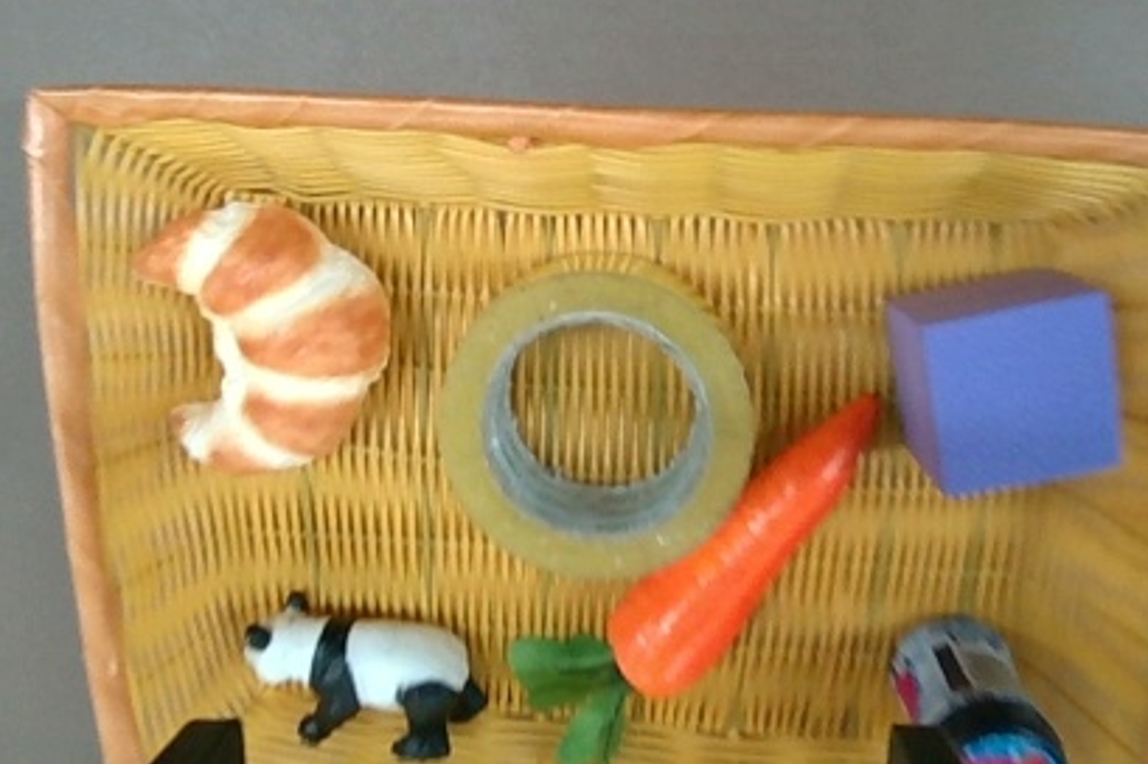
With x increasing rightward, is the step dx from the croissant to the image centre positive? yes
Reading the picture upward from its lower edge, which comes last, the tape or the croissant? the croissant
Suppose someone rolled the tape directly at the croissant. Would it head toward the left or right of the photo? left
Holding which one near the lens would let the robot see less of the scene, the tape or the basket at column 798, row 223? the basket
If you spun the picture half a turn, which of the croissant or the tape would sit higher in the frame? the tape
